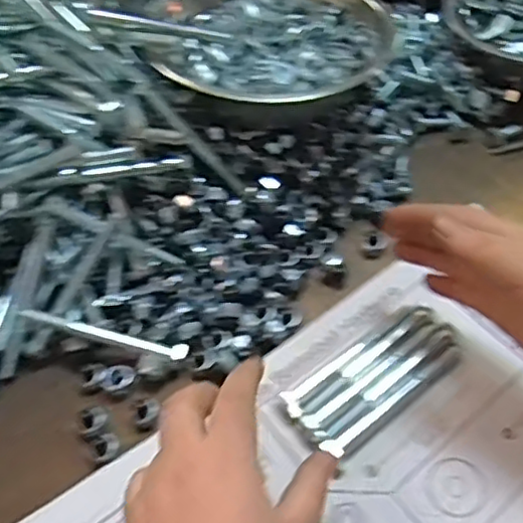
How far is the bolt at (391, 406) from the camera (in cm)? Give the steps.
Endpoints: (330, 455), (457, 338)
Real size ≈ 10.2 cm
Size in the image = √((457 − 330)² + (455 − 338)²) = 173 px
Focal length ≈ 660 px
Depth = focal length × real size / size in the image = 660 × 10.2 / 173 = 38.9 cm
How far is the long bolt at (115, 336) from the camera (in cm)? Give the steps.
Endpoints: (20, 315), (188, 353)
Real size ≈ 11.0 cm
Size in the image = √((188 − 20)² + (353 − 315)²) = 172 px
Depth = focal length × real size / size in the image = 660 × 11.0 / 172 = 42.2 cm
